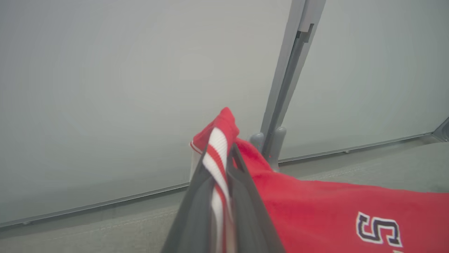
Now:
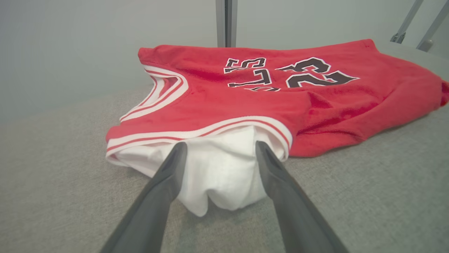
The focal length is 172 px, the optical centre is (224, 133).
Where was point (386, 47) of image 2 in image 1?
out of view
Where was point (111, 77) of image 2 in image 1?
[112, 146]
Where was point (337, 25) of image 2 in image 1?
[397, 87]
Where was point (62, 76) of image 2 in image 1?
[46, 145]
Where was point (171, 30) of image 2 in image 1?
[198, 94]
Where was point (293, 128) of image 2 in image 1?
out of view
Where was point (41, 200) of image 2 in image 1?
out of view
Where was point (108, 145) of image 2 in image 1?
out of view
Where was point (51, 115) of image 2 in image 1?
out of view
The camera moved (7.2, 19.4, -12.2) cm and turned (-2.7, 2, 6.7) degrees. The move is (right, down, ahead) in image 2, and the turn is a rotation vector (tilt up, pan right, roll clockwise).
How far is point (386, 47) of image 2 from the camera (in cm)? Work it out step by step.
In image 1: out of view, so can't triangulate
Depth by eye ≈ 39.4 cm
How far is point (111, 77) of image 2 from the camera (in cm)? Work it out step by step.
In image 1: (112, 146)
Lens distortion: small
With the camera's turn undone = (112, 146) rotated by (2.7, -2, -6.7) degrees = (106, 152)
Disparity in y = 152 - 77 = 75 px
Pixels from centre = 152 - 133 = 19 px
Depth = (focal length * move down - pixels from centre * move ahead) / disparity = (172 * 19.4 - 19 * (-12.2)) / 75 = (3336.8 - (-231.8)) / 75 = 3568.6 / 75 = 47.6 cm
